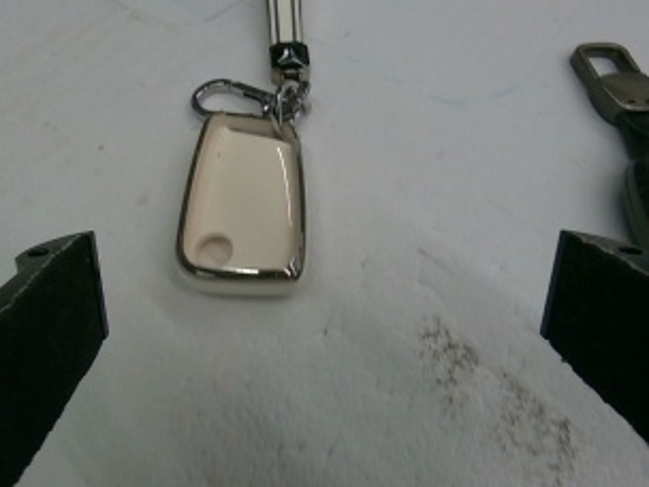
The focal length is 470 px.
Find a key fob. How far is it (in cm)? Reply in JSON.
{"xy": [240, 244], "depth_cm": 14.4}
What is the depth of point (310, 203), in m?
0.16
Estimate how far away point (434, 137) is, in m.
0.18
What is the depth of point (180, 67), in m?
0.20
